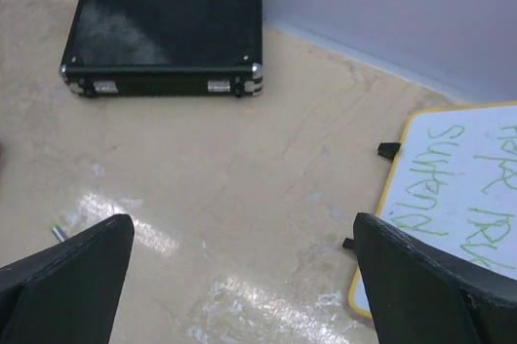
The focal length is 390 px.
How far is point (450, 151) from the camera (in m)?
0.479
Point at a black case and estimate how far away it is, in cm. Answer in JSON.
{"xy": [182, 35], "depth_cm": 57.1}
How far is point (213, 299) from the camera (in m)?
0.472
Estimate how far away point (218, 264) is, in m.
0.491
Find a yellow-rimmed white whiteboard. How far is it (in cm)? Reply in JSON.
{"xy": [466, 189], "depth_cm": 43.7}
